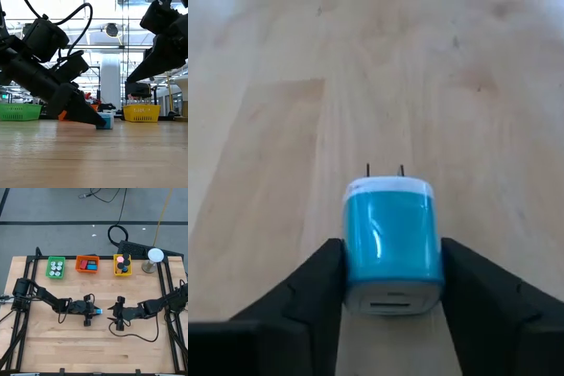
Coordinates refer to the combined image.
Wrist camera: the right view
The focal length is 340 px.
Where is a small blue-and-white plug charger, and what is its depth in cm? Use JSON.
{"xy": [393, 235], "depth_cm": 9.5}
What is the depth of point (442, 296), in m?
0.095
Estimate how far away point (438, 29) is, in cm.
22.1
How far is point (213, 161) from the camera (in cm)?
16.6
